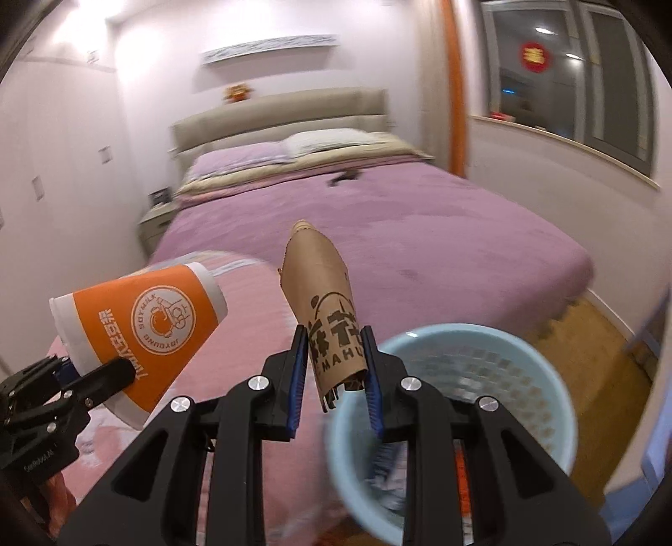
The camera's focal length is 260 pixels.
camera-to-surface at x=539, y=154 distance (meters) = 1.2
camera depth of the surface at x=369, y=168 (meters) = 1.6
proximity winner the surface at x=248, y=279 vs the surface at x=388, y=133 = surface at x=248, y=279
sensor-to-surface at x=193, y=114 distance (meters) = 1.7
more remote of the surface at x=385, y=381 and the surface at x=308, y=481 = surface at x=308, y=481
